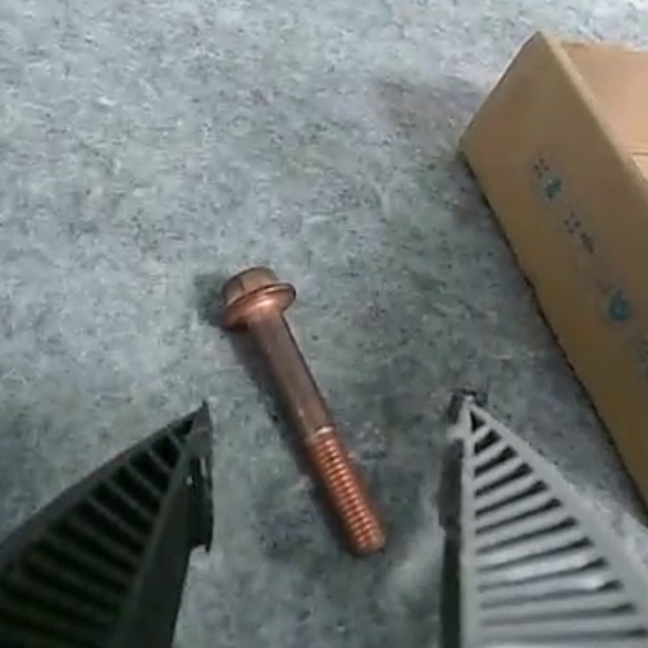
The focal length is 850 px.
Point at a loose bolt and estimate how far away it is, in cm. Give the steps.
Pixel: (300, 404)
Edge pixels: (244, 270), (350, 552)
Size in pixels = √((350 - 244)² + (552 - 270)²) = 301 px
Actual size ≈ 7.7 cm
Depth = focal length × actual size / size in pixels = 850 × 7.7 / 301 = 21.7 cm
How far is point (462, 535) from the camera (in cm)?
9.6
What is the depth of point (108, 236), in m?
0.24
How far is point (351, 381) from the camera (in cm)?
23.8
